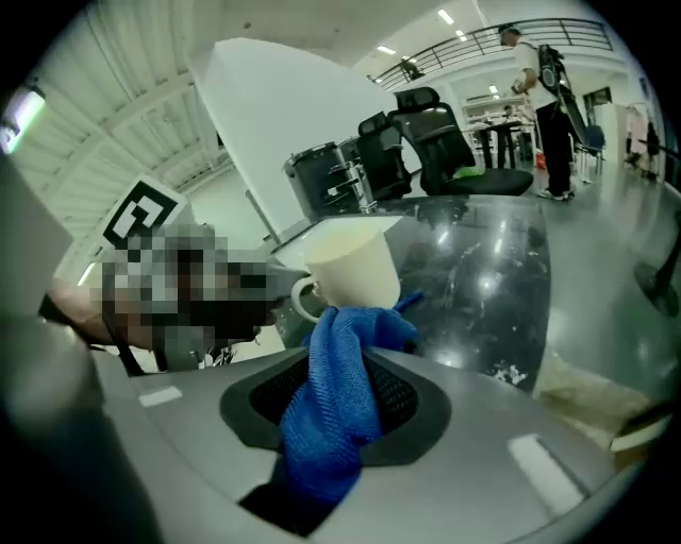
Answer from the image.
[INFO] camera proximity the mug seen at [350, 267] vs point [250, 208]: the mug seen at [350, 267]
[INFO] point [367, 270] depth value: 13.8 cm
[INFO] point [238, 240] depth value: 360.5 cm
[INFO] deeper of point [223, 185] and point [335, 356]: point [223, 185]
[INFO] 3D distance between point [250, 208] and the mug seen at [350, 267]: 444.8 cm
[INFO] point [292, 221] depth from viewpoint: 122.6 cm
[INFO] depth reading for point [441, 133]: 45.2 cm
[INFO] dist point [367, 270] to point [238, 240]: 436.8 cm
